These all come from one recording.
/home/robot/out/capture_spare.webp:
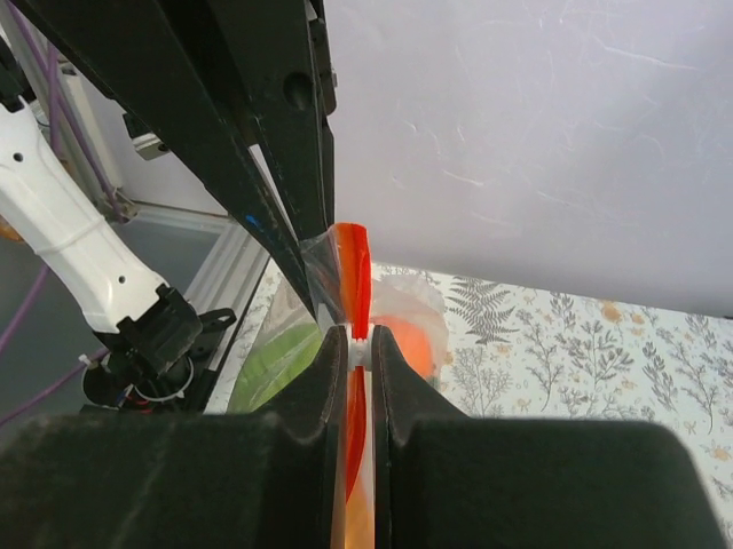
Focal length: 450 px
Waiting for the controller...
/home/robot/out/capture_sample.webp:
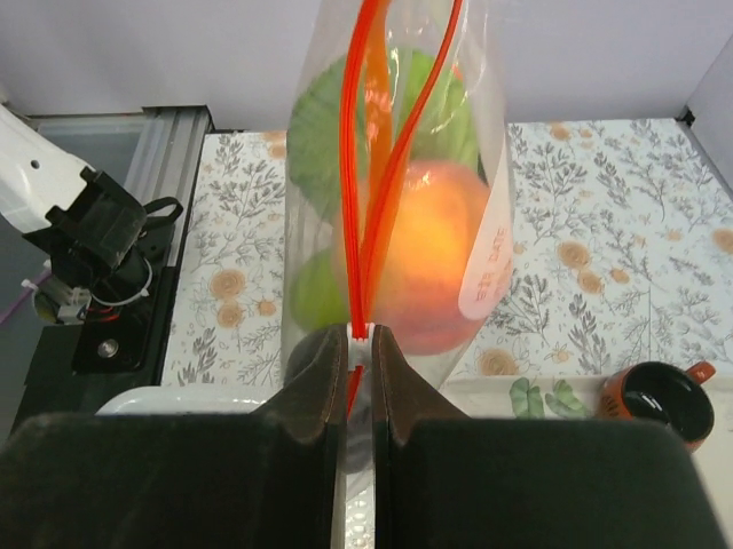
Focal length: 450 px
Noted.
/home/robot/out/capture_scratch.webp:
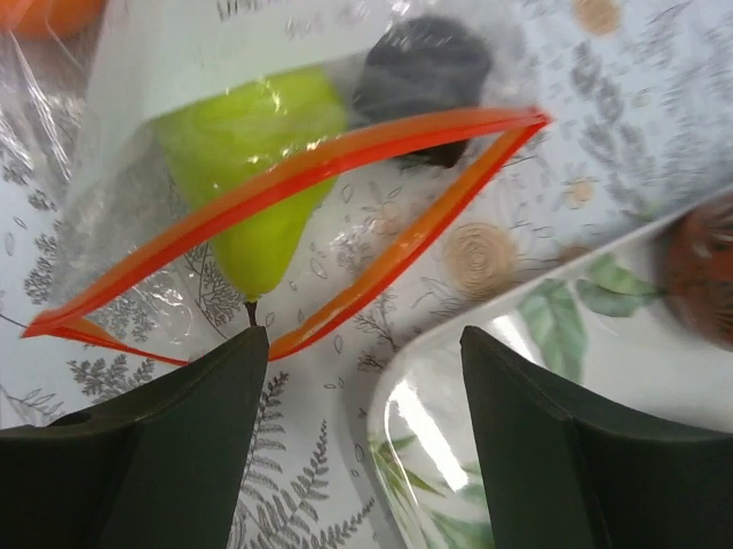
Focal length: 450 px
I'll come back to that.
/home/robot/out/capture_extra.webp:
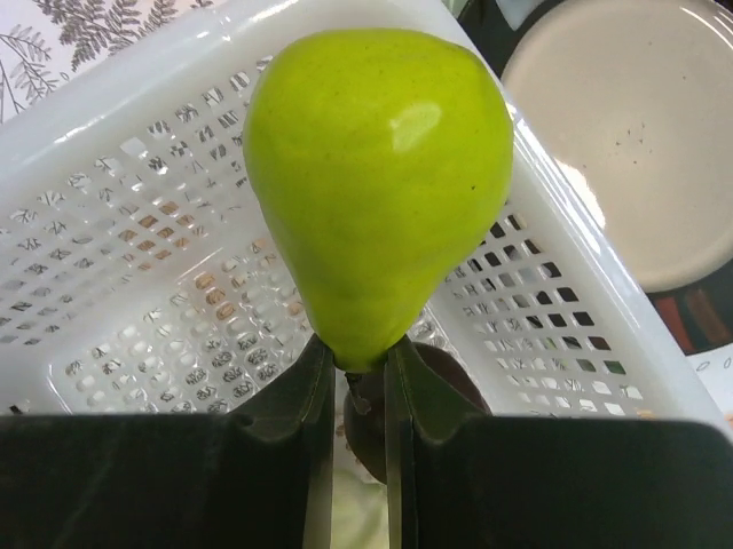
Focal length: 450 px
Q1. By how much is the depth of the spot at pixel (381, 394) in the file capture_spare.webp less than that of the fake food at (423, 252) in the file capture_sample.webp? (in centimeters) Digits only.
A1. 6.6

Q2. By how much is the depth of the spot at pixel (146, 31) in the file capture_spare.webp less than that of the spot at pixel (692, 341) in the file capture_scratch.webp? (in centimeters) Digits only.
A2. 14.6

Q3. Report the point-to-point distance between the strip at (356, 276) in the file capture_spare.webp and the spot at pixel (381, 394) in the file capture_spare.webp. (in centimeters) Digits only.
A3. 6.0

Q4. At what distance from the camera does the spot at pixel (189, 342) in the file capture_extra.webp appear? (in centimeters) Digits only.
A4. 23.1

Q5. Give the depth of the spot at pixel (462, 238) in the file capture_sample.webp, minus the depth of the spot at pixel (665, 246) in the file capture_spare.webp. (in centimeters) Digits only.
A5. -47.2

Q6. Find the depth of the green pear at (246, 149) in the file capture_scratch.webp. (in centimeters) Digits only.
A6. 14.4

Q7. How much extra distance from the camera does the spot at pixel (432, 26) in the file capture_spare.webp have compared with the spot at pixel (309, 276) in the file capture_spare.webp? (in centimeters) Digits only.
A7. 34.3

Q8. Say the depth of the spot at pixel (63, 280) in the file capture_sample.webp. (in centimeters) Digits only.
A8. 41.5

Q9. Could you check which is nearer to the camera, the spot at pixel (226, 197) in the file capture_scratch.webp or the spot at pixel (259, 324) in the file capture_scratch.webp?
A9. spot at pixel (226, 197) in the file capture_scratch.webp

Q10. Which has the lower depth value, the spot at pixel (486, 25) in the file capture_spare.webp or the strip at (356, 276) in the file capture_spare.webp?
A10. strip at (356, 276) in the file capture_spare.webp

